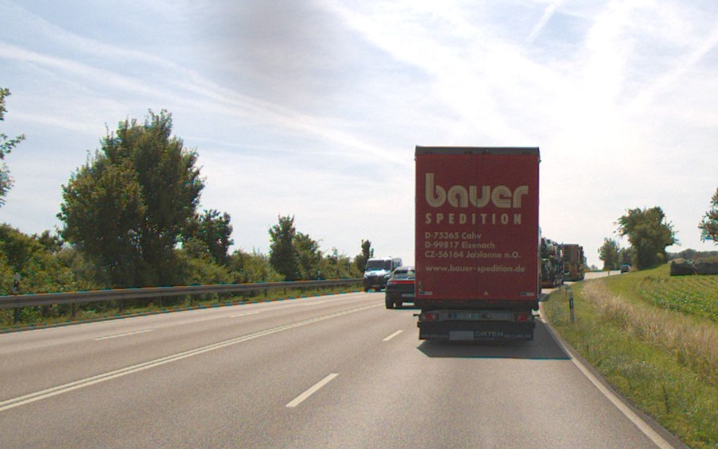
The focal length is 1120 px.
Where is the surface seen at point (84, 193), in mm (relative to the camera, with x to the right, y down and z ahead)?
(-10899, -1153, 46209)

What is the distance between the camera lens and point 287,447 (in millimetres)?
9628

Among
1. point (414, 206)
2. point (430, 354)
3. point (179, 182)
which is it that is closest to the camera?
point (430, 354)

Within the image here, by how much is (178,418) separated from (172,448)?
72.3 inches

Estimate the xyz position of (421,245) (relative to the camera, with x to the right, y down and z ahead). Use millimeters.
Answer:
(1236, 399, 22278)

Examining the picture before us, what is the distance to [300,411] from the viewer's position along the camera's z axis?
1222 centimetres

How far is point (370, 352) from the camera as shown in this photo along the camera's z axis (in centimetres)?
2070

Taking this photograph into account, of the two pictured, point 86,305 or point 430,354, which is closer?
point 430,354

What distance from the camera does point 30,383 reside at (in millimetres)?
15727

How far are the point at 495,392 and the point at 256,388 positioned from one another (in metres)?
3.08

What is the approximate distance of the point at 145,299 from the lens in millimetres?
47436

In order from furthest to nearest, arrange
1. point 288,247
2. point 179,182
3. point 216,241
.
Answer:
point 288,247
point 216,241
point 179,182

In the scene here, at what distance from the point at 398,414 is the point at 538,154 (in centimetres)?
1142

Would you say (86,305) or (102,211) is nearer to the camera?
(86,305)

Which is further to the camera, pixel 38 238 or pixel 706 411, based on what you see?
pixel 38 238

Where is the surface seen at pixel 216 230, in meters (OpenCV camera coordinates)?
(-7.73, 0.31, 62.37)

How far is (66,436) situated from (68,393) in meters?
3.84

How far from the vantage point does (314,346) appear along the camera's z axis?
22.7 meters

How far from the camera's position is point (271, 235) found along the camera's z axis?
76.3m

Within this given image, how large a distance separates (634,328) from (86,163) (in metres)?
29.8

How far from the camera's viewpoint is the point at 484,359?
1892 centimetres

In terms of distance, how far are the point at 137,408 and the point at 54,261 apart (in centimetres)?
2976

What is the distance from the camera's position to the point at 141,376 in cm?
1631
